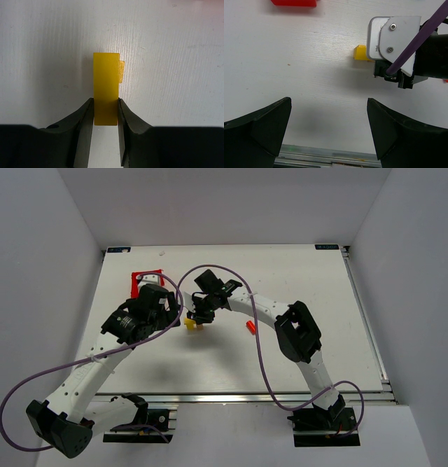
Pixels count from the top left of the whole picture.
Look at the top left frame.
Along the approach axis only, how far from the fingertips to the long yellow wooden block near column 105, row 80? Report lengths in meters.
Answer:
0.007
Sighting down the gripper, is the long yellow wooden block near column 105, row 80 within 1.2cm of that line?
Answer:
No.
